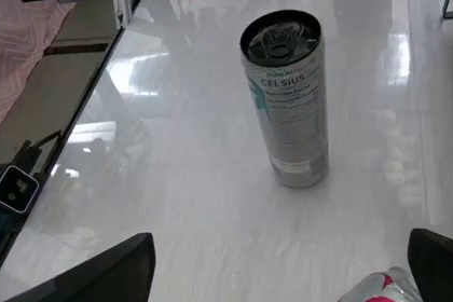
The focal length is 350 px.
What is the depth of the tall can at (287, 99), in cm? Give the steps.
Actual size: about 5.2 cm
Endpoints: (254, 104), (325, 94)
Apparent size = sqrt((325 - 254)^2 + (104 - 94)^2) = 72 px
Depth = focal length * actual size / apparent size = 350 * 5.2 / 72 = 25.3 cm
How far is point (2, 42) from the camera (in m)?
2.029
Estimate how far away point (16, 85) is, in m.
2.117
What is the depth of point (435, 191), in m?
0.316
